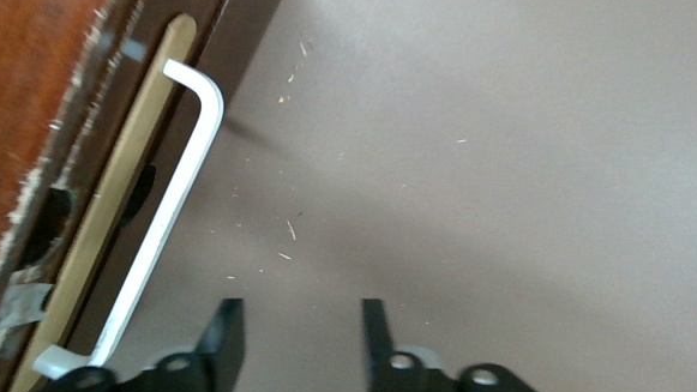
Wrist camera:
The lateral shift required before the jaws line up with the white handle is 12.0 cm to the left.
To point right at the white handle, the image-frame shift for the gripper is down.
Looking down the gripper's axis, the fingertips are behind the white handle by 5.1 cm.
